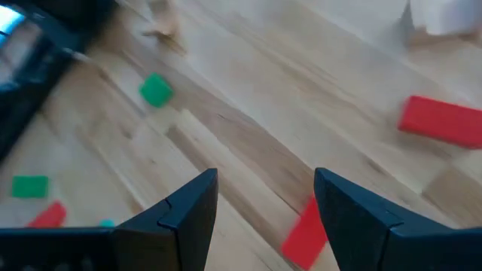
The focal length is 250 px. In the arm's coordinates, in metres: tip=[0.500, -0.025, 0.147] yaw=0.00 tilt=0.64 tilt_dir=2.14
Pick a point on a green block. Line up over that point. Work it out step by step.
Green block: at (156, 91)
Where the gripper would land: (311, 177)
Error right in the picture: about -0.184 m
Error up in the picture: about 0.108 m
Picture right, in the arm's axes = (cos(yaw), sin(yaw)) = (cos(0.00), sin(0.00)) = (1.000, 0.000)
Picture up, in the arm's axes = (-sin(yaw), cos(yaw)) = (0.000, 1.000)
Move = error right * picture right + error up * picture up = -0.184 * (1.000, 0.000) + 0.108 * (0.000, 1.000) = (-0.184, 0.108) m
Goal = tip + move = (0.500, -0.025) + (-0.184, 0.108) = (0.316, 0.083) m
Distance to move = sqrt((-0.184)^2 + 0.108^2) = 0.213 m
Lined up to begin with (within 0.02 m)? 0.213 >= 0.02, so no
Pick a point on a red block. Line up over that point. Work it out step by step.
Red block: at (439, 120)
Where the gripper would land: (311, 177)
Error right in the picture: about 0.111 m
Error up in the picture: about 0.049 m
Picture right, in the arm's axes = (cos(yaw), sin(yaw)) = (cos(0.00), sin(0.00)) = (1.000, 0.000)
Picture up, in the arm's axes = (-sin(yaw), cos(yaw)) = (0.000, 1.000)
Move = error right * picture right + error up * picture up = 0.111 * (1.000, 0.000) + 0.049 * (0.000, 1.000) = (0.111, 0.049) m
Goal = tip + move = (0.500, -0.025) + (0.111, 0.049) = (0.611, 0.024) m
Distance to move = sqrt(0.111^2 + 0.049^2) = 0.121 m
Lined up to begin with (within 0.02 m)? 0.121 >= 0.02, so no
